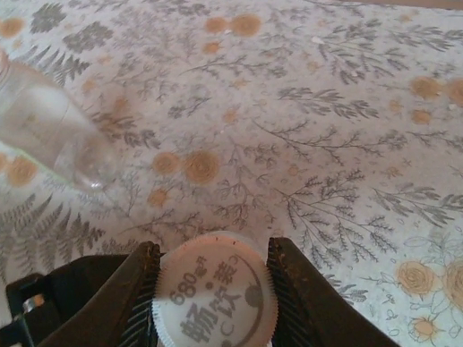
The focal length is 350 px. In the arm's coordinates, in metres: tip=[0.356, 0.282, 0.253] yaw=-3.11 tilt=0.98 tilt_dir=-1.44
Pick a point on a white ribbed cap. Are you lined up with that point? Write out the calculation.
White ribbed cap: pixel (215, 299)
Where the gripper would land if lowered vertically: (253, 309)
Error right in the picture ≈ 0.003 m
Error up in the picture ≈ -0.012 m, after correcting for the viewing angle (in raw pixels, the point is above the landing spot)
Picture right, in the arm's axes = (cos(yaw), sin(yaw)) = (cos(-3.11), sin(-3.11)) = (-1.000, -0.032)
Picture up, in the arm's axes = (-sin(yaw), cos(yaw)) = (0.032, -1.000)
Move = error right × picture right + error up × picture up = 0.003 × (-1.000, -0.032) + (-0.012) × (0.032, -1.000) = (-0.003, 0.012) m
Target = tip + move = (0.356, 0.282) + (-0.003, 0.012) = (0.353, 0.294) m
Distance to move = √((-0.003)² + 0.012²) = 0.012 m
Lined up (within 0.02 m)? 0.012 < 0.02, so yes
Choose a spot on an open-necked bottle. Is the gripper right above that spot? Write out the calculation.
Open-necked bottle: pixel (15, 106)
Where the gripper would land if lowered vertically: (253, 309)
Error right in the picture ≈ -0.155 m
Error up in the picture ≈ 0.128 m
Picture right, in the arm's axes = (cos(yaw), sin(yaw)) = (cos(-3.11), sin(-3.11)) = (-1.000, -0.032)
Picture up, in the arm's axes = (-sin(yaw), cos(yaw)) = (0.032, -1.000)
Move = error right × picture right + error up × picture up = -0.155 × (-1.000, -0.032) + 0.128 × (0.032, -1.000) = (0.159, -0.123) m
Target = tip + move = (0.356, 0.282) + (0.159, -0.123) = (0.515, 0.159) m
Distance to move = √(0.159² + (-0.123)²) = 0.201 m
Lined up (within 0.02 m)? 0.201 ≥ 0.02, so no
